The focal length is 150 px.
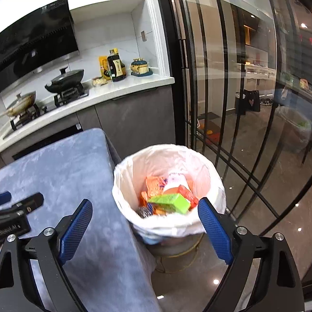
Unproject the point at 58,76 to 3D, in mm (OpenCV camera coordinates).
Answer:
(-673, -570, 771)

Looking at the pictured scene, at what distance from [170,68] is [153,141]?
543mm

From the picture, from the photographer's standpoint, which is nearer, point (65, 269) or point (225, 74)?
point (65, 269)

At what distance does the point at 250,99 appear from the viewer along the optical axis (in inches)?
18.78

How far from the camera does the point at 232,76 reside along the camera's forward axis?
0.506 meters

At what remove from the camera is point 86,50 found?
966 millimetres

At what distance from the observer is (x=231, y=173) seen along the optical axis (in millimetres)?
752

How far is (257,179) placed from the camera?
0.576 meters

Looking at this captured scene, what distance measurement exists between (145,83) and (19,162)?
0.818 metres

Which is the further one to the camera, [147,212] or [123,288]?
[147,212]

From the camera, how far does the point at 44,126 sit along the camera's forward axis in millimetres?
705

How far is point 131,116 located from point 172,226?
0.797 m

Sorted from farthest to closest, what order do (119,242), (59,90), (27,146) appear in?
(59,90) → (27,146) → (119,242)

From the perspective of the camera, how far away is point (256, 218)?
2.636 ft

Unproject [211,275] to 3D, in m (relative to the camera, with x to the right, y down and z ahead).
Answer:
(0.373, 0.749, 0.667)

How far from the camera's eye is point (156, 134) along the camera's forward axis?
1086 mm

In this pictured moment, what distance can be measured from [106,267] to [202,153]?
918mm
